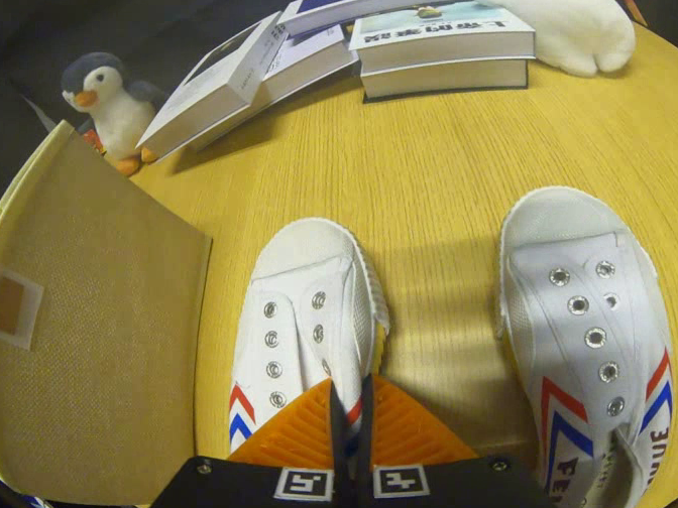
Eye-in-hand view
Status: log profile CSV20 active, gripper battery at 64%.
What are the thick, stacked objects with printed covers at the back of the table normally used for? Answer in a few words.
Reading
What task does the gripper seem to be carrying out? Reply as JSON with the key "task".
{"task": "picking up or arranging a pair of white shoes"}
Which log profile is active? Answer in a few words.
CSV20
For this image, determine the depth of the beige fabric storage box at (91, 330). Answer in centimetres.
14.9
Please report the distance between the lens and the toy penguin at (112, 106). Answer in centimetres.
33.9
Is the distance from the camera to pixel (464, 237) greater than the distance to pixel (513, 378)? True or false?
true
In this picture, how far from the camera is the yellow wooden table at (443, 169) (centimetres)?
23.3
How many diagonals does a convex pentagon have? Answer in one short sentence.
A convex pentagon has five diagonals.
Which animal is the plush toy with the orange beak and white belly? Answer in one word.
Penguin
